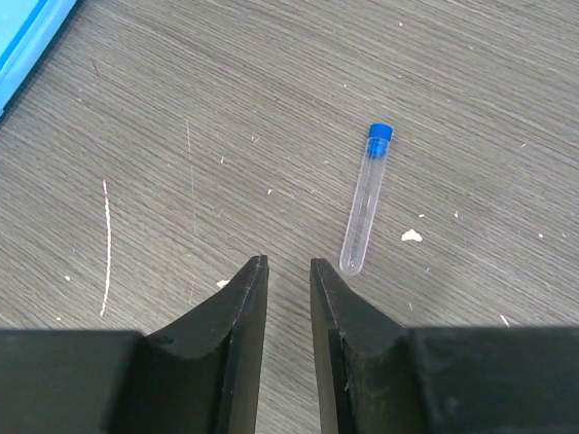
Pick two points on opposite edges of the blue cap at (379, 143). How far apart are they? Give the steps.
Actual span ≈ 1.9 cm
Endpoints: (378, 158), (381, 123)
Span in pixels = √((381 − 378)² + (158 − 123)²) = 35 px
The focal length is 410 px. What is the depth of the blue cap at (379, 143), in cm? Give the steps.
Depth = focal length × actual span ÷ span in pixels = 410 × 1.9 ÷ 35 = 22.3 cm
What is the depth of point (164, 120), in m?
0.25
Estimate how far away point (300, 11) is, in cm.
25.4
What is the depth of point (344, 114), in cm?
23.8
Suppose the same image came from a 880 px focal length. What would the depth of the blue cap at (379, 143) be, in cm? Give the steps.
Depth = focal length × actual span ÷ span in pixels = 880 × 1.9 ÷ 35 = 47.8 cm
